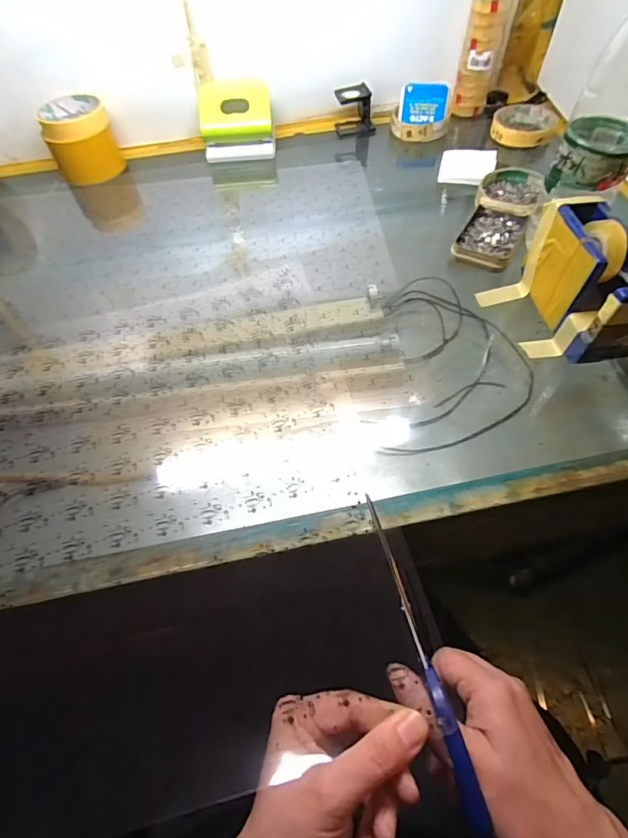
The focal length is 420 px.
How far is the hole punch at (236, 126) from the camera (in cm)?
58.5
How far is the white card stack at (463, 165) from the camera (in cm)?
54.8
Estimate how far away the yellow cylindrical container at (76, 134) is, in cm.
56.9
